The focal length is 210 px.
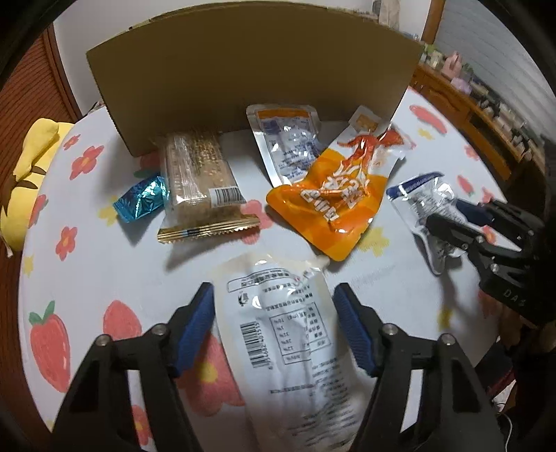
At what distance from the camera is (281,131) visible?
0.521 feet

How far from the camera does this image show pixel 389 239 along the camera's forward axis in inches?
5.69

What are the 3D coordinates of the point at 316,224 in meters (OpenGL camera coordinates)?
(0.026, 0.004, -0.137)

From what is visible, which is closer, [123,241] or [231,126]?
[123,241]

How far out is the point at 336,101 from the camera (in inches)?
7.09

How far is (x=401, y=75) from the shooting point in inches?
6.04

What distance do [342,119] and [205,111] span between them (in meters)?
0.146

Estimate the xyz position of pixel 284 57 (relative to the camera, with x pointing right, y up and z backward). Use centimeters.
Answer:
(0.7, 13.4, -12.5)

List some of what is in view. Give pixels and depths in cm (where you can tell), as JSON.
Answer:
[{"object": "white pouch", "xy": [288, 333], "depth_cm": 10.6}, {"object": "fruit-print cloth", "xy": [87, 279]}, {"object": "cardboard box", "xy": [250, 77], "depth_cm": 13.7}]

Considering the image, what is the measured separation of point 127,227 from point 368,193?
185mm

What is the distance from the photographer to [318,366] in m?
0.099

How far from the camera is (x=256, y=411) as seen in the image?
0.289 feet

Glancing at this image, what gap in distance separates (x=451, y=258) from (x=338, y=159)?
0.440 feet

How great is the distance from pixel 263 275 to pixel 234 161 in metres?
0.099

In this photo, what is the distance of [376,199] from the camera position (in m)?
0.144

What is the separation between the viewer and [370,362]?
0.063 metres

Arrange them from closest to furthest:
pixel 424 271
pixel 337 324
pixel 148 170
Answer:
pixel 337 324 → pixel 424 271 → pixel 148 170

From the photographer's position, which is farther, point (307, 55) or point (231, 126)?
point (231, 126)
